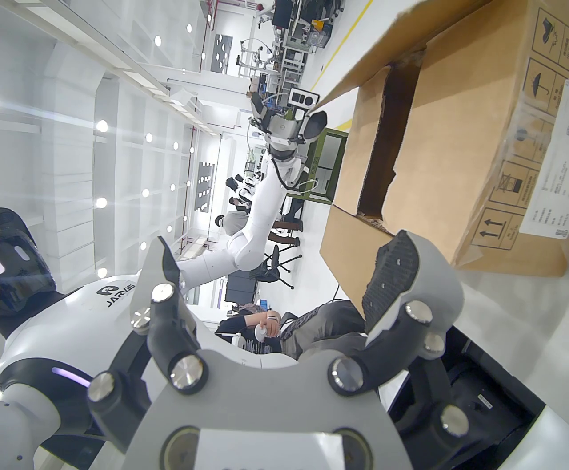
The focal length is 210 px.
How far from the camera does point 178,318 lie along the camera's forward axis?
0.254 ft

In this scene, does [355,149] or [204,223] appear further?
[204,223]

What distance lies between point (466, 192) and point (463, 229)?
0.103 feet

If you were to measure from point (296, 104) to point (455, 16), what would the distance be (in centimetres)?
32.0

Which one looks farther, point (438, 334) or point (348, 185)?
point (348, 185)

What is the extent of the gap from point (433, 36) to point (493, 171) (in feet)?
0.633

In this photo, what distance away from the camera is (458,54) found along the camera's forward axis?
18.5cm

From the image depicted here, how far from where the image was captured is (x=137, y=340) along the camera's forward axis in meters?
0.077

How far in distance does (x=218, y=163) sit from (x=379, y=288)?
7.157 meters

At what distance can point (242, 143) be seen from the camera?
6.532 metres

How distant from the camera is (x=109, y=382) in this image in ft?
0.207

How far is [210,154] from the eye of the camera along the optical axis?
665.0 centimetres

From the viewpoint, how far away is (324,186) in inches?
90.37

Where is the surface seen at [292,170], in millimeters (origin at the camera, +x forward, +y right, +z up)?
(548, 39, 147)

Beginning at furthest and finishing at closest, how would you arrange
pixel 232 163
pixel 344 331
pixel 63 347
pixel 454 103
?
pixel 232 163 → pixel 344 331 → pixel 63 347 → pixel 454 103

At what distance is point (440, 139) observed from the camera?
203mm

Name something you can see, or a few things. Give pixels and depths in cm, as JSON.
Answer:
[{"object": "box", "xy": [466, 155], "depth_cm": 17.2}]

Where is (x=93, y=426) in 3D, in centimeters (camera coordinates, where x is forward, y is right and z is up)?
(29.9, -29.1, -31.6)
